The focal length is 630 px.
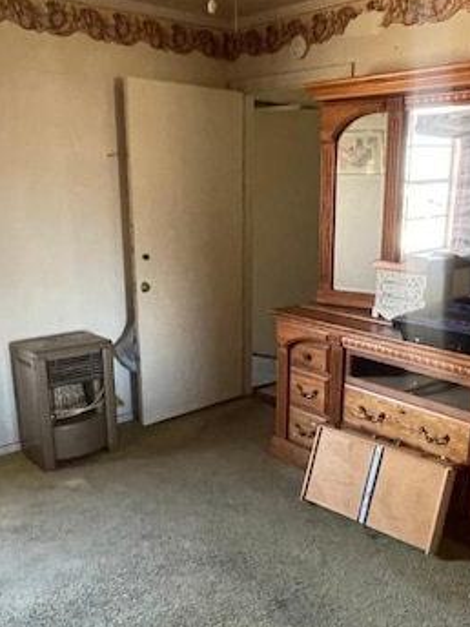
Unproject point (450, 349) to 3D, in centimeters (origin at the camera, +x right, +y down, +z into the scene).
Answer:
(87, 15, 250)

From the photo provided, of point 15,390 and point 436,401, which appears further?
point 15,390

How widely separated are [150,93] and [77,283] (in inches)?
44.0

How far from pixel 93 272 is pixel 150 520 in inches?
61.6

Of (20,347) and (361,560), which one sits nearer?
(361,560)

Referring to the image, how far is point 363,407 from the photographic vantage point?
9.42 ft

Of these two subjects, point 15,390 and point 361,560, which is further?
point 15,390

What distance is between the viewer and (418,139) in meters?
2.90

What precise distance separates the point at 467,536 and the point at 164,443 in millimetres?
1728

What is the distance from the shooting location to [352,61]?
341cm

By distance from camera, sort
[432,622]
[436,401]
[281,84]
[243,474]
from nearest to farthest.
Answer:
[432,622] < [436,401] < [243,474] < [281,84]

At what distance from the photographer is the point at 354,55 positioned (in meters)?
3.40

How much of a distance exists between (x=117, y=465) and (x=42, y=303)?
996mm

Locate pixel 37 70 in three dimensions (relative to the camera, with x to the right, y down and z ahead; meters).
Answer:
(-0.99, -1.21, 3.38)

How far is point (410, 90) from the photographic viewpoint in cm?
280

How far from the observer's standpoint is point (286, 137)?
4577 mm

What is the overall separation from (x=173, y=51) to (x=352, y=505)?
2790 mm

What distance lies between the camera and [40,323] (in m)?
3.57

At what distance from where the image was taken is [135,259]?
3670 millimetres

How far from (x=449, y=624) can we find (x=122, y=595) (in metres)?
1.15

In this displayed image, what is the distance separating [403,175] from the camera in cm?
295

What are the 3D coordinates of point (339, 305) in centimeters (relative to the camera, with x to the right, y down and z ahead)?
(54, -2, 321)

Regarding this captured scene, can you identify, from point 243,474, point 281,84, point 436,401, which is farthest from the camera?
point 281,84
